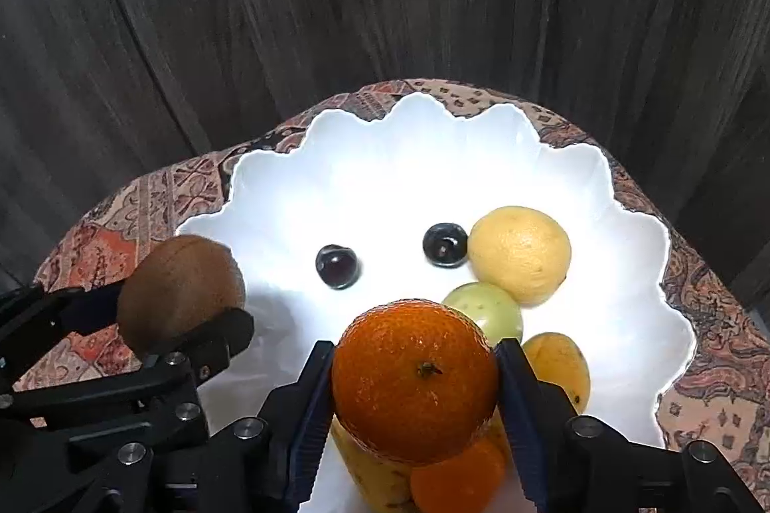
Query: Is the orange at (415, 373)'s width under 10 cm?
Result: Yes
Query: Depth reading at the orange at (415, 373)? [cm] No need to be exact.
Result: 9
Query: Give the depth of the banana at (382, 481) relative to the camera. [cm] No need to be exact.
Result: 17
Query: In three-dimensional space, how far apart are the yellow fruit at (518, 250) and the green fruit at (488, 304)? [cm] No need to be exact.
Result: 3
